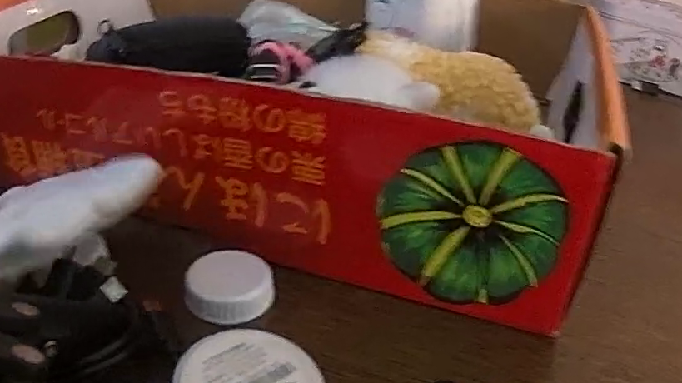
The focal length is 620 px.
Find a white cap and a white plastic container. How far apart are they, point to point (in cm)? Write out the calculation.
White cap: at (229, 286), depth ≈ 20.7 cm
White plastic container: at (427, 0), depth ≈ 31.0 cm
Gap across the image ≈ 17.3 cm
Depth gap = 31.0 - 20.7 = 10.3 cm
Straight-line distance = √(gap across the image² + depth gap²) = √(17.3² + 10.3²) = 20.1 cm
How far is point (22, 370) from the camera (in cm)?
11.4
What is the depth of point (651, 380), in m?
0.184
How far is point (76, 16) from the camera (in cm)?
38.2
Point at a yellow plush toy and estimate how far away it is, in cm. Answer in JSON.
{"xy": [479, 87], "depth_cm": 25.7}
